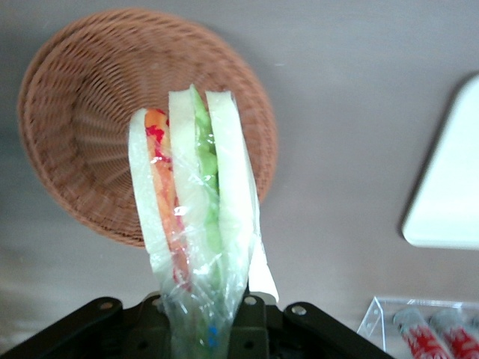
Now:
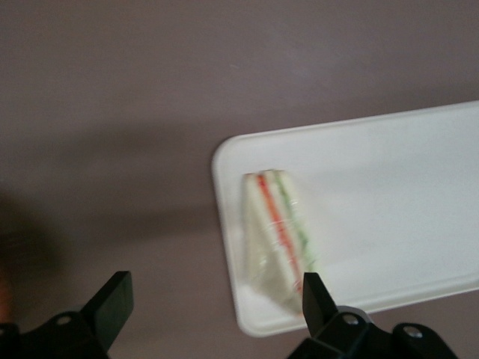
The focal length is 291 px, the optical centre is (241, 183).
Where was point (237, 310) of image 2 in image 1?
[408, 218]
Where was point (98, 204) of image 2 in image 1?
[350, 104]
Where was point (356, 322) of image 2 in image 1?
on the gripper
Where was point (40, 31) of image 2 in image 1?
out of view
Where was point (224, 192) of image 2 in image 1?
[454, 118]
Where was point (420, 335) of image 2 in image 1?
on the gripper
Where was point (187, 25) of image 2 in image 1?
out of view
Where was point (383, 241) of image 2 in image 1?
out of view
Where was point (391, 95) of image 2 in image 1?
out of view
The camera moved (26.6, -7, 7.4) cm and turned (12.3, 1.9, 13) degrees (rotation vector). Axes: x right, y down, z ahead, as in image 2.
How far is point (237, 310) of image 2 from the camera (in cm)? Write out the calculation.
Match in image 1: (408, 218)
Lens distortion: small
With the camera's turn undone = (408, 218) rotated by (-12.3, -1.9, -13) degrees = (412, 243)
Parallax in x = 412 - 237 = 175 px
Pixels from centre = 412 - 241 = 171 px
Depth = (focal length * move right - pixels from centre * move ahead) / parallax = (291 * 26.6 - 171 * 7.4) / 175 = (7740.6 - 1265.4) / 175 = 6475.2 / 175 = 37.0 cm
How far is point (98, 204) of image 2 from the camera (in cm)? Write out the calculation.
Match in image 1: (350, 104)
Lens distortion: small
With the camera's turn undone = (350, 104) rotated by (-12.3, -1.9, -13) degrees = (322, 148)
Parallax in x = 322 - 98 = 224 px
Pixels from centre = 322 - 241 = 81 px
Depth = (focal length * move right - pixels from centre * move ahead) / parallax = (291 * 26.6 - 81 * 7.4) / 224 = (7740.6 - 599.4) / 224 = 7141.2 / 224 = 31.9 cm
